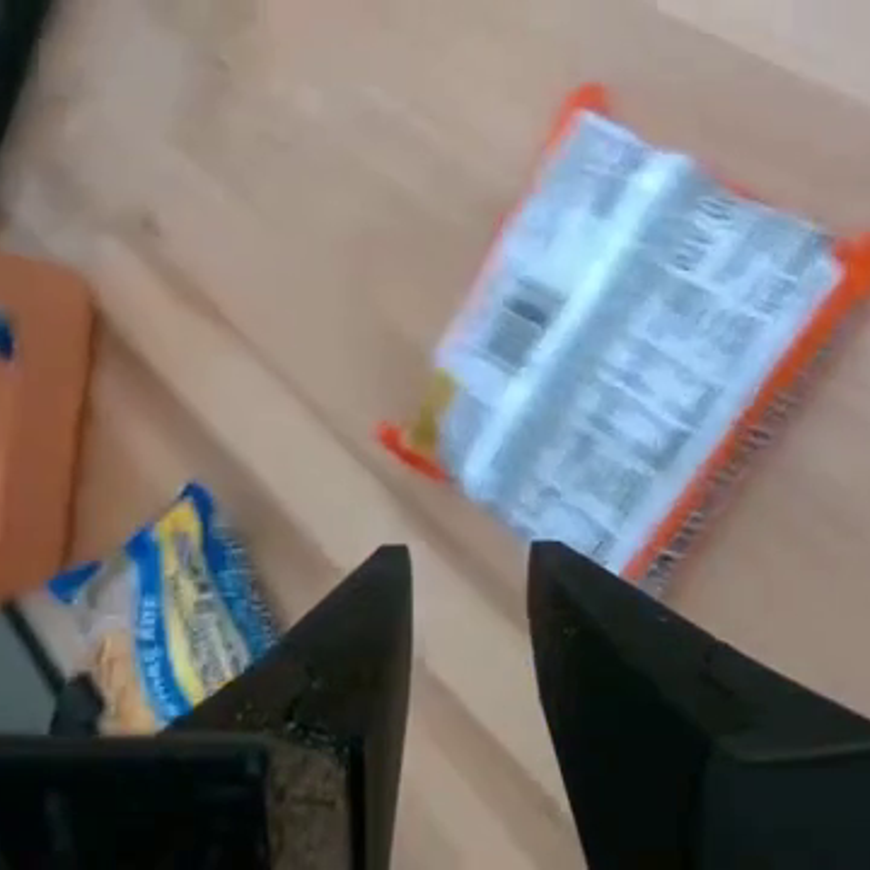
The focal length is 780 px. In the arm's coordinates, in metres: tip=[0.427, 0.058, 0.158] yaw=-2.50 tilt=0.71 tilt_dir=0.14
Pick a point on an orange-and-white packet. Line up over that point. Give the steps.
Orange-and-white packet: pixel (663, 300)
Going straight down, the gripper lands at: (725, 492)
Error right in the picture ~ -0.015 m
Error up in the picture ~ 0.055 m
Picture right, in the arm's axes = (cos(yaw), sin(yaw)) = (cos(-2.50), sin(-2.50)) = (-0.801, -0.598)
Picture up, in the arm's axes = (-sin(yaw), cos(yaw)) = (0.598, -0.801)
Move = error right * picture right + error up * picture up = -0.015 * (-0.801, -0.598) + 0.055 * (0.598, -0.801) = (0.045, -0.035) m
New position = tip + move = (0.427, 0.058) + (0.045, -0.035) = (0.472, 0.023) m
Distance to move = sqrt(0.045**2 + (-0.035)**2) = 0.057 m
Lined up to begin with (within 0.02 m)? 0.057 >= 0.02, so no
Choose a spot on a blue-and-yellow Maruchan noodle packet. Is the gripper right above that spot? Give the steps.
Blue-and-yellow Maruchan noodle packet: pixel (170, 602)
Going straight down, the gripper lands at: (725, 492)
Error right in the picture ~ -0.227 m
Error up in the picture ~ -0.063 m
Picture right, in the arm's axes = (cos(yaw), sin(yaw)) = (cos(-2.50), sin(-2.50)) = (-0.801, -0.598)
Picture up, in the arm's axes = (-sin(yaw), cos(yaw)) = (0.598, -0.801)
Move = error right * picture right + error up * picture up = -0.227 * (-0.801, -0.598) + (-0.063) * (0.598, -0.801) = (0.144, 0.186) m
New position = tip + move = (0.427, 0.058) + (0.144, 0.186) = (0.571, 0.244) m
Distance to move = sqrt(0.144**2 + 0.186**2) = 0.235 m
Lined up (within 0.02 m)? 0.235 >= 0.02, so no
